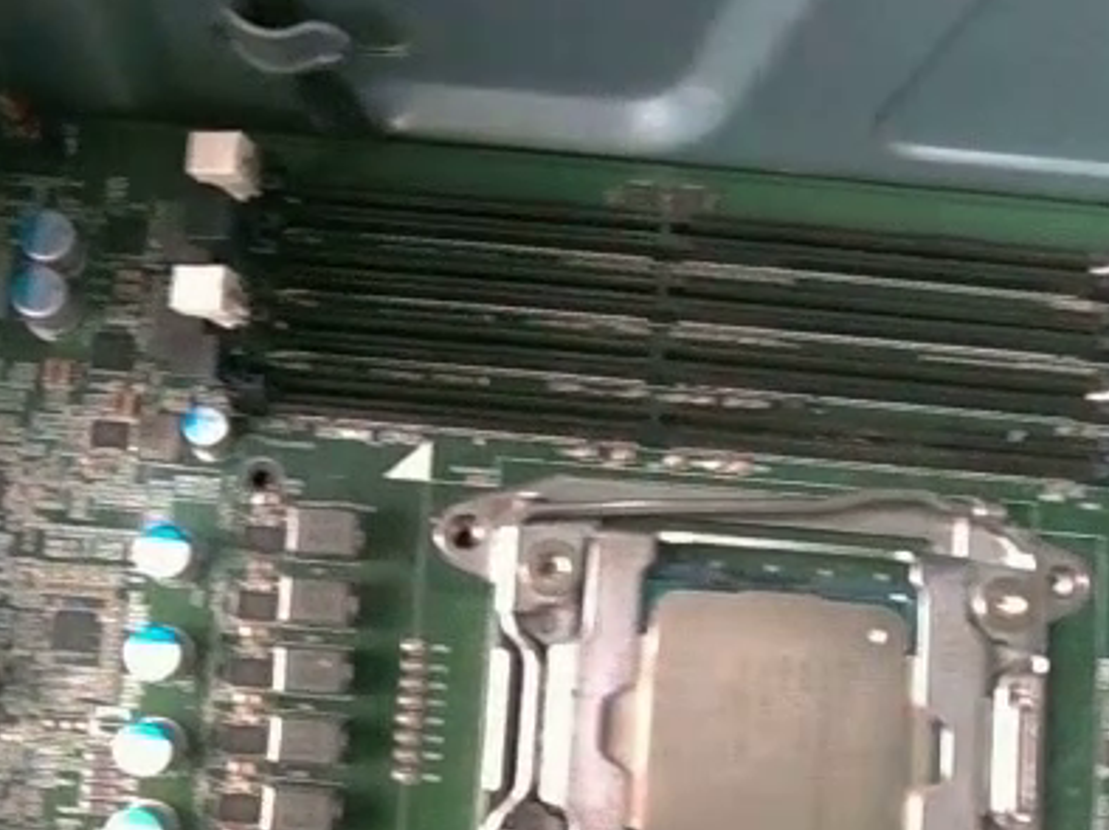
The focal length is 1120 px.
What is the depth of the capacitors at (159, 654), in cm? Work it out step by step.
Real span ≈ 1.0 cm
Endpoints: (122, 654), (192, 654)
Span in the image = 192 - 122 = 70 px
Distance from the camera = focal length × real span / span in the image = 1120 × 1.0 / 70 = 16.0 cm
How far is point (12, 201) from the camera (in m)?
0.179
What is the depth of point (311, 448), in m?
0.176
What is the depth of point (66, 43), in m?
0.162
